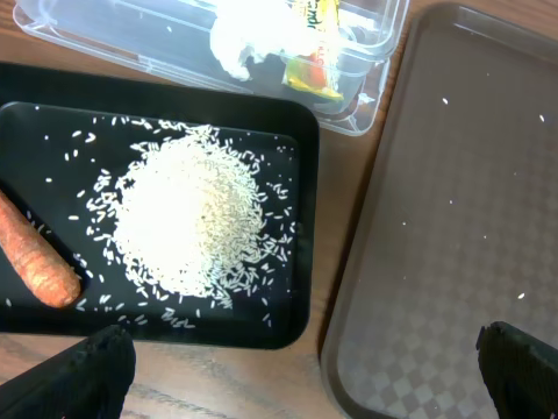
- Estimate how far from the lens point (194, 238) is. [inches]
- 11.7 inches from the camera.
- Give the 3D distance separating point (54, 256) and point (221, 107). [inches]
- Straight line: 6.5 inches.
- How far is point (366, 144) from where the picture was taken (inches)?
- Approximately 13.3 inches.
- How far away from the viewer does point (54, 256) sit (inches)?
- Depth: 10.8 inches.
